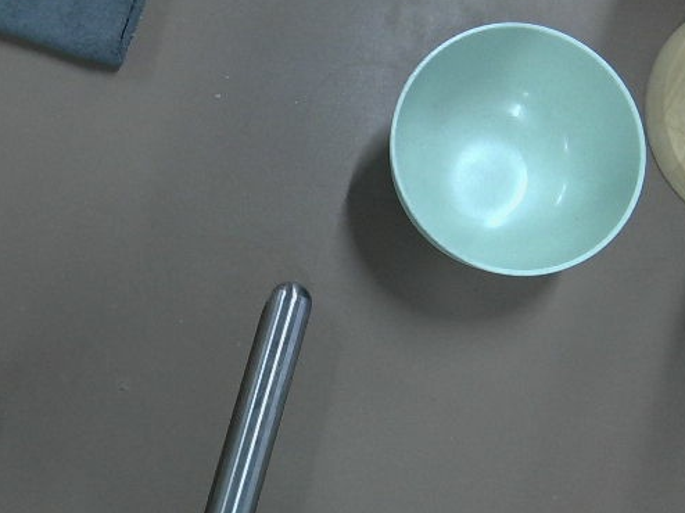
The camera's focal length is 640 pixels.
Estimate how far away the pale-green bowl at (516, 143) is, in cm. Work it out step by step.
Actual span ≈ 13.3 cm
Edge pixels: (517, 24), (517, 275)
Apparent span = 275 − 24 = 251 px
Distance from the camera = focal length × actual span / apparent span = 640 × 13.3 / 251 = 33.9 cm
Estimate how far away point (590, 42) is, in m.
0.398
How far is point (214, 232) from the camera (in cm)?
37.5
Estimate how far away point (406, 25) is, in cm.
39.3
